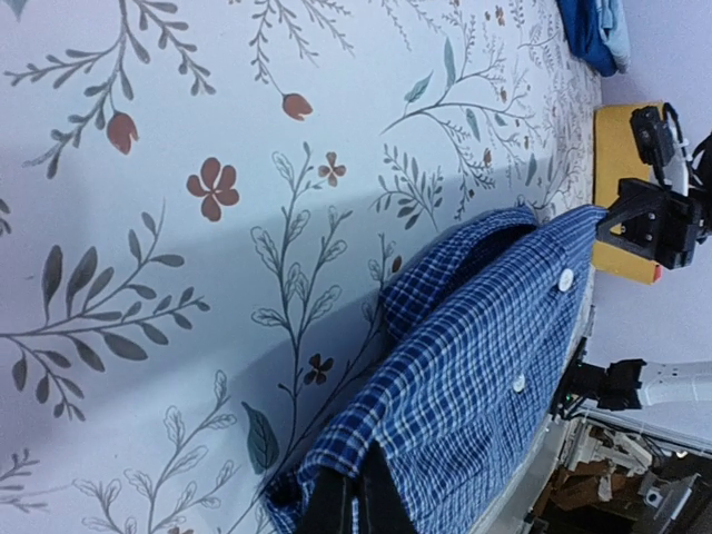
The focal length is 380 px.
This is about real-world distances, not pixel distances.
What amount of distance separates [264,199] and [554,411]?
0.632 meters

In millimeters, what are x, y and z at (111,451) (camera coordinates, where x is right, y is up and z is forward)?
(-71, -56, 87)

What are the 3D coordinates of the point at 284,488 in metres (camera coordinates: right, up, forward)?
(-0.029, -0.095, 0.138)

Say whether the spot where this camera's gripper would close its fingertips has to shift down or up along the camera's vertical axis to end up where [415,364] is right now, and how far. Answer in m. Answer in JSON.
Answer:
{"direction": "up", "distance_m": 0.022}

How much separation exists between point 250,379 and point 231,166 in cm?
7.0

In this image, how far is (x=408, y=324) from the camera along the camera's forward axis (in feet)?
0.523

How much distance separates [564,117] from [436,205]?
28.4 cm

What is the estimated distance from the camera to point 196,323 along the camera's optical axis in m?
0.104

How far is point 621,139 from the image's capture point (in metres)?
0.461

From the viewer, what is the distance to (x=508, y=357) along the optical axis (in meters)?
0.154

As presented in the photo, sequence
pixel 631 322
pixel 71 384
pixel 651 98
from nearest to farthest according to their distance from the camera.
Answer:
pixel 71 384
pixel 651 98
pixel 631 322

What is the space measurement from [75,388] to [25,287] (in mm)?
30

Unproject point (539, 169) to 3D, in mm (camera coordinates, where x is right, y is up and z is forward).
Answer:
(161, 80, 295)

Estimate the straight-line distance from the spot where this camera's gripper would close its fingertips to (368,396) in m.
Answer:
0.017

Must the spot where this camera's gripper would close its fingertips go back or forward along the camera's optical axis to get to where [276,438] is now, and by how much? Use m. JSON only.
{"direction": "forward", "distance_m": 0.039}

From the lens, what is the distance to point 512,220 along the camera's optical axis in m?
0.209

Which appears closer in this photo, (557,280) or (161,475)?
(161,475)

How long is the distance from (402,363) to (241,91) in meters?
0.093

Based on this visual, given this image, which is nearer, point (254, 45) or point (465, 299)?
point (254, 45)

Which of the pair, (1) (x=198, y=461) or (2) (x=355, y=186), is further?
(2) (x=355, y=186)

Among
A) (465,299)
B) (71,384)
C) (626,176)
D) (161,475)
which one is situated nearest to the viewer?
(71,384)

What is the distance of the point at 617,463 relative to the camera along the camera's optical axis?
1115mm

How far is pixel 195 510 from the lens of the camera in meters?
0.109

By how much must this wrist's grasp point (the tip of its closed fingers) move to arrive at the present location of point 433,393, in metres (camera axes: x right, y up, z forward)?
(0.026, 0.009, 0.024)

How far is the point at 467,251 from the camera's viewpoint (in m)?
0.178

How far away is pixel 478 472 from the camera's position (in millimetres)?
187

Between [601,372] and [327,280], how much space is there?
651 millimetres
